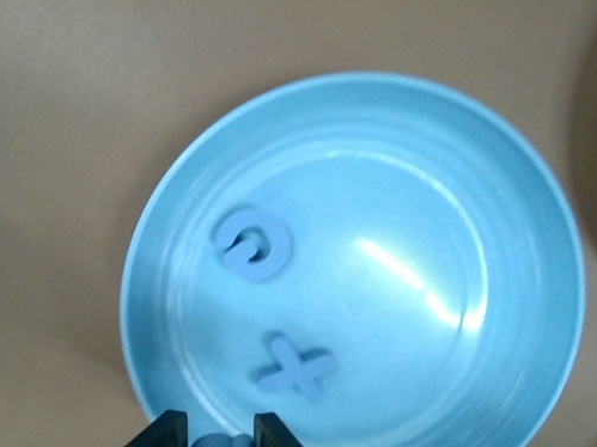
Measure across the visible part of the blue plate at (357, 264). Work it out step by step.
Actual size ≈ 19.5 cm
Opposite edges: (139, 223), (582, 319)
Apparent size = sqrt((582 - 139)^2 + (319 - 223)^2) = 453 px
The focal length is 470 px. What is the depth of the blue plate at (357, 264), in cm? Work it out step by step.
Depth = focal length * actual size / apparent size = 470 * 19.5 / 453 = 20.2 cm
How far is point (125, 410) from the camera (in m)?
0.227
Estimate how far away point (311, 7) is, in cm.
20.1
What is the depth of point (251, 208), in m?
0.207
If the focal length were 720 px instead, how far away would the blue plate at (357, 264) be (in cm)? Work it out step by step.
Depth = focal length * actual size / apparent size = 720 * 19.5 / 453 = 31.0 cm
